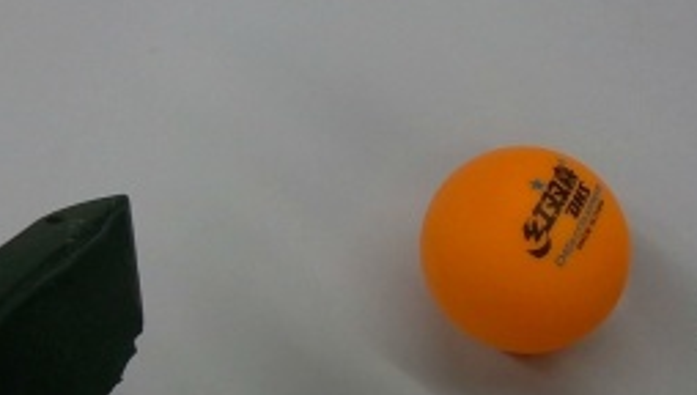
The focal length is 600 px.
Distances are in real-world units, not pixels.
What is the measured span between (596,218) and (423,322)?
48 millimetres

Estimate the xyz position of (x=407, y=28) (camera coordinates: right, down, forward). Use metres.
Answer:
(0.017, -0.049, 0.172)

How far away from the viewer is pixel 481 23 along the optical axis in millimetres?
171

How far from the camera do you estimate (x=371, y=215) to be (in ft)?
0.474

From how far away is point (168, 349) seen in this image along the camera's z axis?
0.437 feet

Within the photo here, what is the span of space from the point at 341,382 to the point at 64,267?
0.072 m

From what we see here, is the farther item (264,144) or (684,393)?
(264,144)

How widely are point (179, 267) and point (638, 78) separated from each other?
5.07 inches

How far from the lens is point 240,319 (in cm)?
13.5

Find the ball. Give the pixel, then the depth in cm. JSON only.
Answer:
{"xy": [528, 250], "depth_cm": 9.6}

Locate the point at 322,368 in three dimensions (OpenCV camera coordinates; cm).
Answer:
(-0.5, 3.6, 12.8)

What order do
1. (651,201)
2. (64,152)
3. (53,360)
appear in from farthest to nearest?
(64,152)
(651,201)
(53,360)

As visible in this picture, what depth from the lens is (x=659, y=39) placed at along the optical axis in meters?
0.164

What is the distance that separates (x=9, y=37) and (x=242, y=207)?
0.322 feet

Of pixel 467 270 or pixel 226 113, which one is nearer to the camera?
pixel 467 270

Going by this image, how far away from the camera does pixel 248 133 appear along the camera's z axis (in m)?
0.159

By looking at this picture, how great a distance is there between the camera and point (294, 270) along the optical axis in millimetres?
139

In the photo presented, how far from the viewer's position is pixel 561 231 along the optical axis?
3.78 inches
